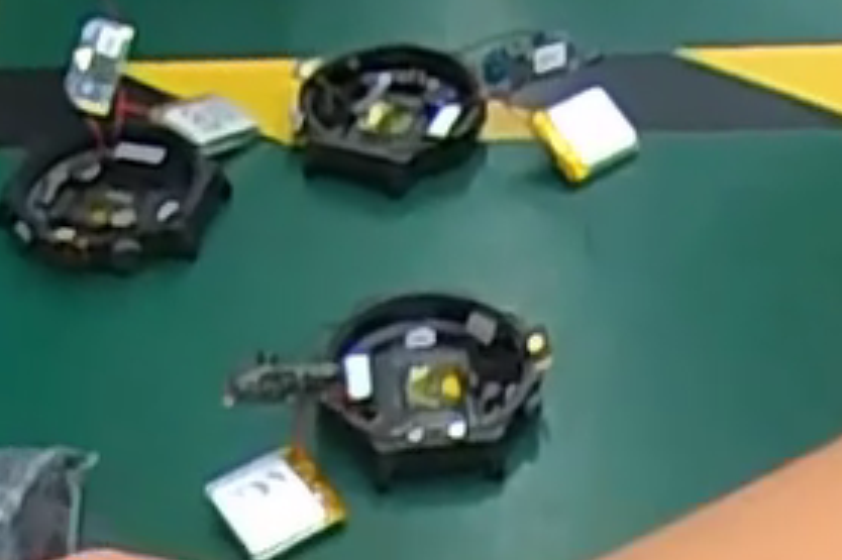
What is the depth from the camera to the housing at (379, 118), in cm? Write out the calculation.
Edges: (297, 116), (487, 116)
True size parallel to the image plane ≈ 5.0 cm
Apparent size = 487 − 297 = 190 px
Focal length ≈ 1750 px
Distance from the camera = focal length × true size ÷ apparent size = 1750 × 5.0 ÷ 190 = 46.1 cm
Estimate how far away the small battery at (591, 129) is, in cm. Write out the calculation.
Edges: (547, 154), (624, 112)
True size parallel to the image plane ≈ 2.2 cm
Apparent size = √((624 − 547)² + (154 − 112)²) = 88 px
Distance from the camera = focal length × true size ÷ apparent size = 1750 × 2.2 ÷ 88 = 43.8 cm
